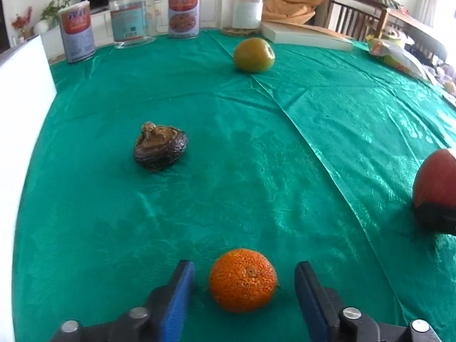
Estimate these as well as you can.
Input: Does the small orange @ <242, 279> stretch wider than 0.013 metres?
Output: yes
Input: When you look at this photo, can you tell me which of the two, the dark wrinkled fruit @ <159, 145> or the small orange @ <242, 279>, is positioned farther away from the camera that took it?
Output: dark wrinkled fruit
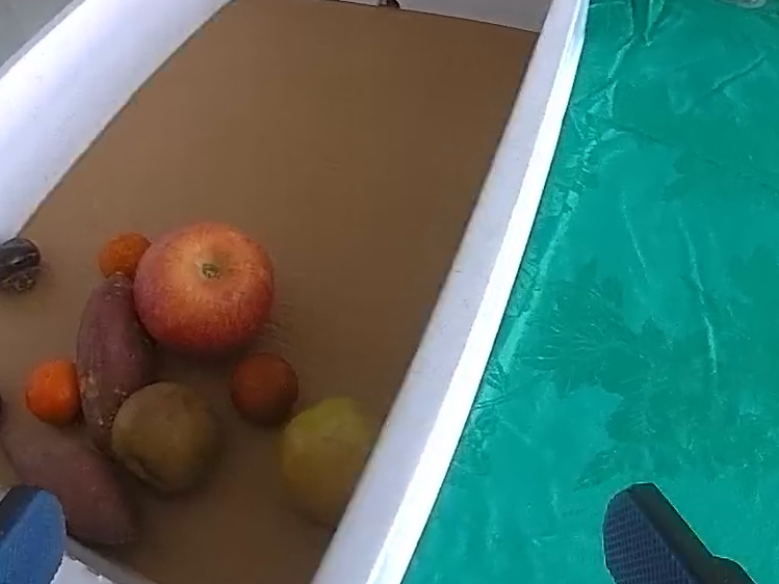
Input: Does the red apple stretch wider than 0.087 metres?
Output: no
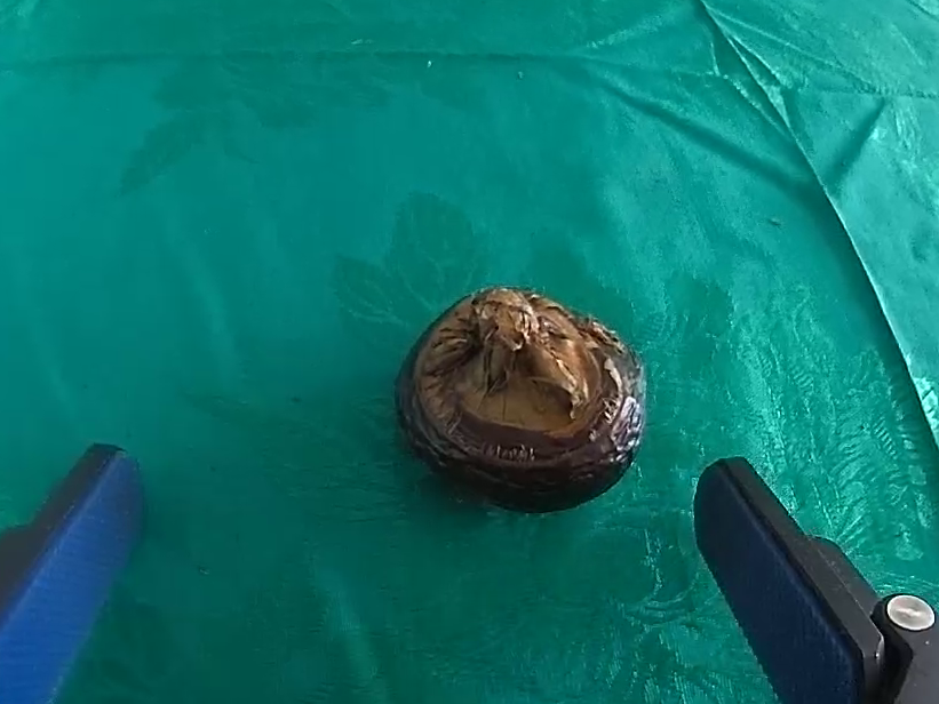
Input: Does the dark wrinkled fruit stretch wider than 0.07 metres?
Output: no
